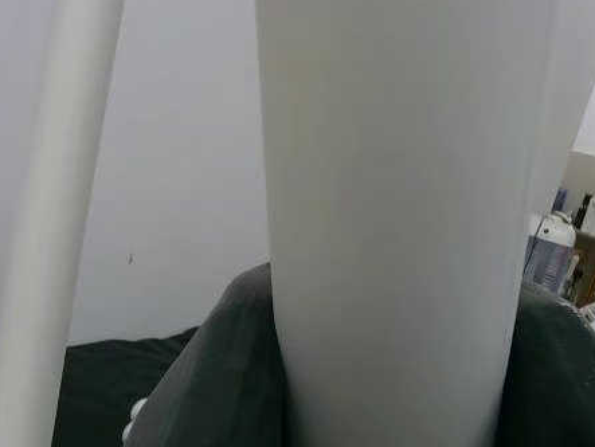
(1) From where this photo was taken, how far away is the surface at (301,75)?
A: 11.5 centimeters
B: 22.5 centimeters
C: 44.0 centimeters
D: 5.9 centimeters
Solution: D
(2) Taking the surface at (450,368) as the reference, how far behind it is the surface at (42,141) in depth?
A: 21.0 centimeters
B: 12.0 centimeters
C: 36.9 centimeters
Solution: A
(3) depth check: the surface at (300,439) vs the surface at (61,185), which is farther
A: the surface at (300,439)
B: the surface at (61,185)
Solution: B
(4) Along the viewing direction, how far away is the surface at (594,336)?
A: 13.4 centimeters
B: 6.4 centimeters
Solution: B
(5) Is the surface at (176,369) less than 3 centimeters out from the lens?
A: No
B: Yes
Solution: A
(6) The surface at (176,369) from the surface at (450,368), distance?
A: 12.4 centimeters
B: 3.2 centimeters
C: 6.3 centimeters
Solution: B
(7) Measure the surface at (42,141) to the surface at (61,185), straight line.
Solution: 2.2 centimeters
